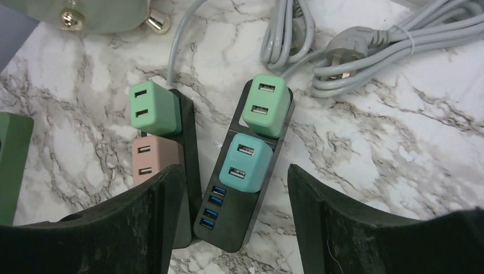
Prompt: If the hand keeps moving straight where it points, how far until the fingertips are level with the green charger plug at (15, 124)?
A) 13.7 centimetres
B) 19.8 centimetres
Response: A) 13.7 centimetres

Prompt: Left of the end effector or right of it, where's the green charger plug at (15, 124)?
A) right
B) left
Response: B) left

